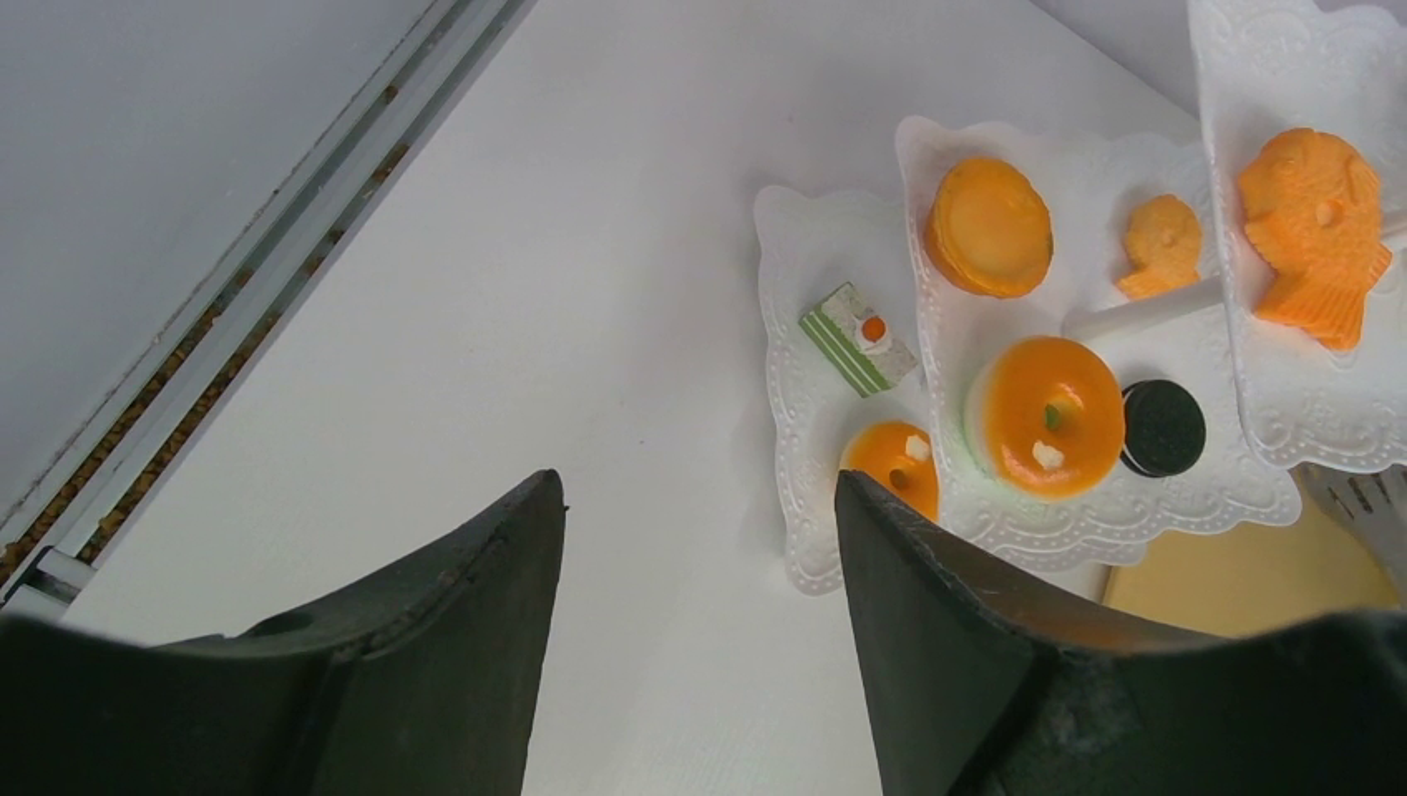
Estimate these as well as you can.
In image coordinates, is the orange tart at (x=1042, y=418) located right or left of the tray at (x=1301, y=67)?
left

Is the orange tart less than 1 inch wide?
nope

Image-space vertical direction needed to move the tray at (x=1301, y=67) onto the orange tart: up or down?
down

